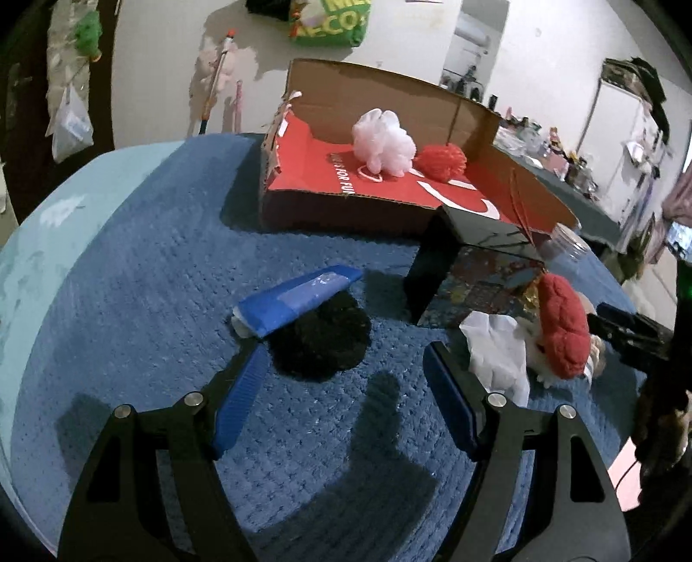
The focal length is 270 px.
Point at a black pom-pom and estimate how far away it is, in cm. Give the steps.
Pixel: (322, 337)
Opposite edges: (305, 313), (340, 371)
Apparent span = √((340 − 305)² + (371 − 313)²) = 68 px
Actual span ≈ 3.5 cm
Distance = focal length × actual span ÷ apparent span = 270 × 3.5 ÷ 68 = 13.9 cm
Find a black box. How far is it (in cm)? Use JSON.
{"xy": [437, 264], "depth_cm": 14.0}
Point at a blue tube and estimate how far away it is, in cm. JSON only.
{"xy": [299, 298], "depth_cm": 13.5}
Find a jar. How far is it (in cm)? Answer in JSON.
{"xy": [569, 247], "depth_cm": 15.1}
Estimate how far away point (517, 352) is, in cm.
13.4
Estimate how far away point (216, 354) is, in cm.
11.8
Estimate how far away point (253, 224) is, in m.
0.201
